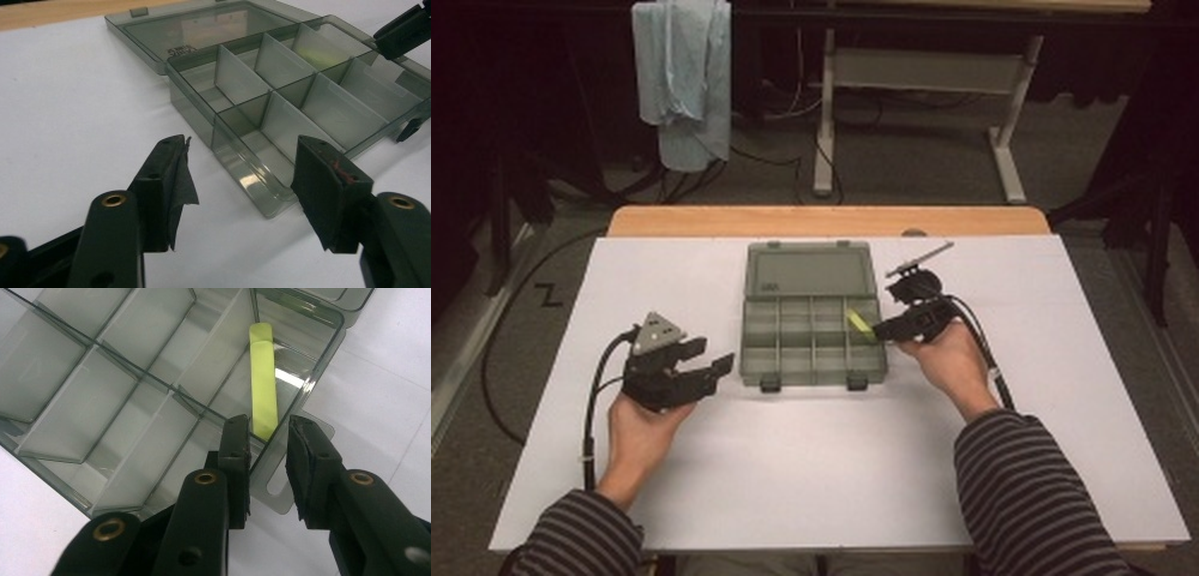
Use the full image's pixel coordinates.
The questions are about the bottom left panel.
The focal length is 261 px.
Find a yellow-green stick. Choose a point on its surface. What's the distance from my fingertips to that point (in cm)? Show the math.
Where the fingertips would meet: at (268, 447), depth ≈ 11.2 cm
Yellow-green stick: at (262, 378), depth ≈ 14.0 cm
Forward = object depth - fingertip depth = 14.0 - 11.2 = 2.8 cm
Right of the fingertips ≈ 0.0 cm
Down from the fingertips ≈ -3.5 cm
Total distance = √(forward² + right² + down²) = √(2.8² + 0.0² + (-3.5)²) = 4.5 cm
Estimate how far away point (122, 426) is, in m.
0.16
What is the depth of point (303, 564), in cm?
12.9
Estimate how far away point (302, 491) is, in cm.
8.0
